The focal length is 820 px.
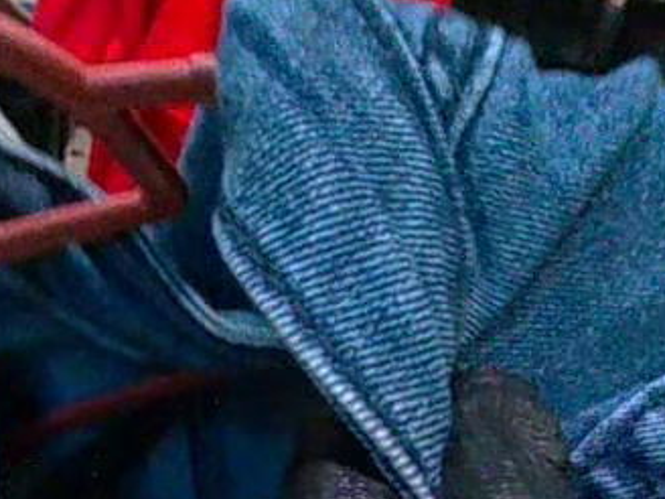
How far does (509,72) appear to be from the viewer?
4.16 inches

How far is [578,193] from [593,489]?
3.6cm

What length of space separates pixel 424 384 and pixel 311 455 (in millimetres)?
12

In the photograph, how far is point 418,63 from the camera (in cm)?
9.4

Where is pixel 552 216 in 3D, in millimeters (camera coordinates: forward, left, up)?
(103, -27, 4)

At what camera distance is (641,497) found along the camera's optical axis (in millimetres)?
93

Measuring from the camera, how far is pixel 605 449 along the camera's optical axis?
3.79 inches

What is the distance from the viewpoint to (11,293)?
0.138m

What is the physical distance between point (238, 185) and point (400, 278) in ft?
0.061

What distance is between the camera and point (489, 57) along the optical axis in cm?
10.5

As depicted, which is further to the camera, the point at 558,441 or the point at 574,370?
the point at 574,370

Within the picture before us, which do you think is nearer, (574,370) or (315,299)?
(315,299)

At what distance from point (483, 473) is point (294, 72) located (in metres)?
0.045

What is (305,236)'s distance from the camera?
7.8cm

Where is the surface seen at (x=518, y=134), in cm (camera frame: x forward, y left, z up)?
(10.3, -2.3, 1.4)

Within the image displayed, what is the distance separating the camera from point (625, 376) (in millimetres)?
104

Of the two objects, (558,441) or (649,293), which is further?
(649,293)

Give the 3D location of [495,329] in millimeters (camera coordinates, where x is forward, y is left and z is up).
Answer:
(103, -20, -10)

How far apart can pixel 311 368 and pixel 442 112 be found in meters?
0.040

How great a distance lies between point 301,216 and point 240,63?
0.066 feet

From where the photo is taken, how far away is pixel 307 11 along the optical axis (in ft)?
0.292
